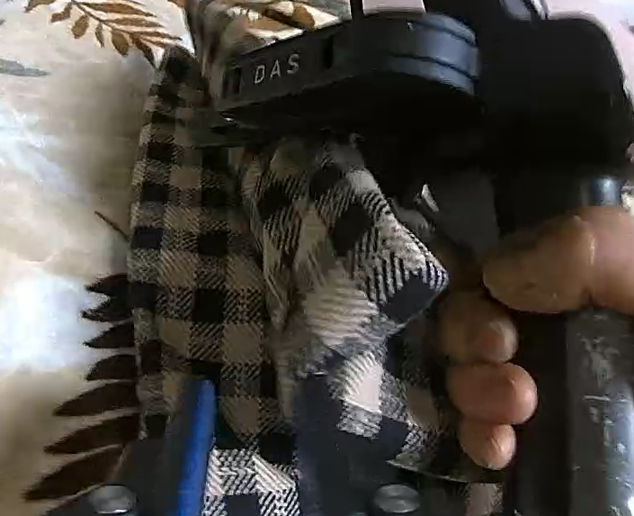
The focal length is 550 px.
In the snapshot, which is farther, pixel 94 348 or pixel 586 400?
pixel 94 348

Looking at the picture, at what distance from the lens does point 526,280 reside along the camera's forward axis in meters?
0.150

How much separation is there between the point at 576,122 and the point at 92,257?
0.601 ft

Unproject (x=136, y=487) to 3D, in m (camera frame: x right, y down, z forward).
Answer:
(-0.029, 0.038, 0.082)

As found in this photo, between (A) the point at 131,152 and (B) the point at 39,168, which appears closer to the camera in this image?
(B) the point at 39,168

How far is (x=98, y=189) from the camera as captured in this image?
23.8 centimetres

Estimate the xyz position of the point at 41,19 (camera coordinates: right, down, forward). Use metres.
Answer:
(-0.167, -0.148, 0.288)

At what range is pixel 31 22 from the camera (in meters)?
0.283

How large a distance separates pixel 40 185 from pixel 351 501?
0.190 m

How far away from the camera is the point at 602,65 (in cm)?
13.2

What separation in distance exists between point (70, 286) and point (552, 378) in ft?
0.562

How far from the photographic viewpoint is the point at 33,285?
18.3 centimetres

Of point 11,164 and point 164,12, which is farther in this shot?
point 164,12

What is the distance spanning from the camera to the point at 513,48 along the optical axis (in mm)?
144

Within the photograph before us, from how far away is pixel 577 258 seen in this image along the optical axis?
0.142 meters

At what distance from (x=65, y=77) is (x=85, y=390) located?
18.0 cm

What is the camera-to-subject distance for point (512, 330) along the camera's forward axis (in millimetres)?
159
